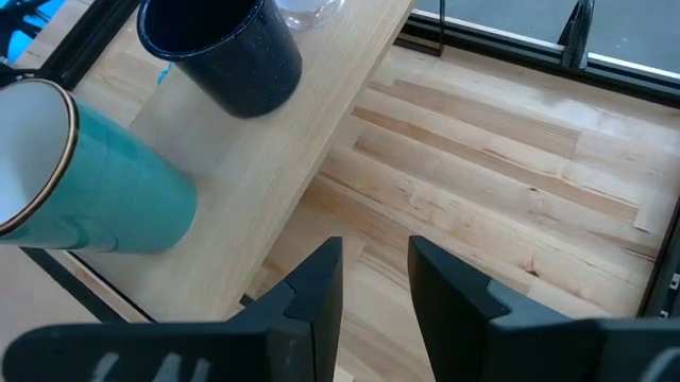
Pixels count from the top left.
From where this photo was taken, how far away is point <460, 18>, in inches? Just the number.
18.2
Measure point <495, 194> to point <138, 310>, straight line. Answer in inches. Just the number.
14.2
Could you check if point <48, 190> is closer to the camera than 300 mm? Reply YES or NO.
YES
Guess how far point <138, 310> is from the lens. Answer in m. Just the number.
0.272
